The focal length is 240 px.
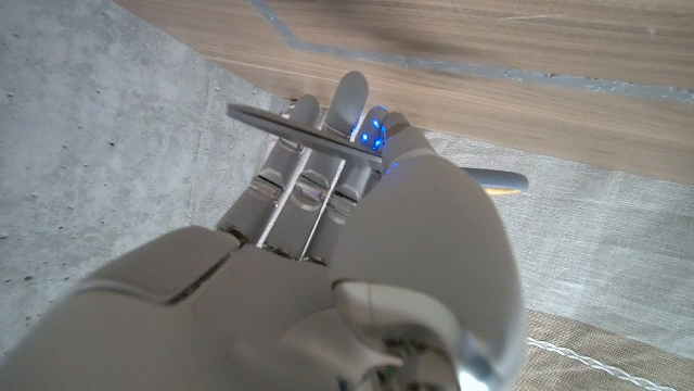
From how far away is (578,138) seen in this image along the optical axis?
0.292 meters

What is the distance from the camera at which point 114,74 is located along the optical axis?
29.4cm

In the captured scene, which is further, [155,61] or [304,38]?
[155,61]

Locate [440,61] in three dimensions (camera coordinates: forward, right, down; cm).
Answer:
(20.6, 7.6, -11.2)

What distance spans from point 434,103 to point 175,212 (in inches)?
17.51

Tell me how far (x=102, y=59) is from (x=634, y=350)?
0.821 metres

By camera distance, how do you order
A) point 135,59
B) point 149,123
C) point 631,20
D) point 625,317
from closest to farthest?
1. point 631,20
2. point 135,59
3. point 149,123
4. point 625,317

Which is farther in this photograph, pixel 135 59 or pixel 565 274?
pixel 565 274

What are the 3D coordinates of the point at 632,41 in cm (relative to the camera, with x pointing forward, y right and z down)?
(13.2, 15.4, -8.2)

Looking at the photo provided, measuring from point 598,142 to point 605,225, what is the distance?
18.2 centimetres

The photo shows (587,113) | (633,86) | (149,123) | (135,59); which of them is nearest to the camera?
(633,86)

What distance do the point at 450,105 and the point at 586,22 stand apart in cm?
17.6

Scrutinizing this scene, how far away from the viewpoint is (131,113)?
1.053ft

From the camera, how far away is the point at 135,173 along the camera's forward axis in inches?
13.52

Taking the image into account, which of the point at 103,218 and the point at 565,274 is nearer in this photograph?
the point at 103,218

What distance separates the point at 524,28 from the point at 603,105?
12.6 cm

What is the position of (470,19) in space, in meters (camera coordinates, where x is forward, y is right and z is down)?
(0.148, 0.073, -0.105)

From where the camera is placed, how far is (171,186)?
15.67 inches

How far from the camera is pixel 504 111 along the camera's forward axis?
272mm

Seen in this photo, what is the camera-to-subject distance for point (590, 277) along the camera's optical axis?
395mm

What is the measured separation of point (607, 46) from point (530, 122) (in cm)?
15.6

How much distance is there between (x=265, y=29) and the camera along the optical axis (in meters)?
0.238

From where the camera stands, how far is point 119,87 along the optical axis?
0.303 m
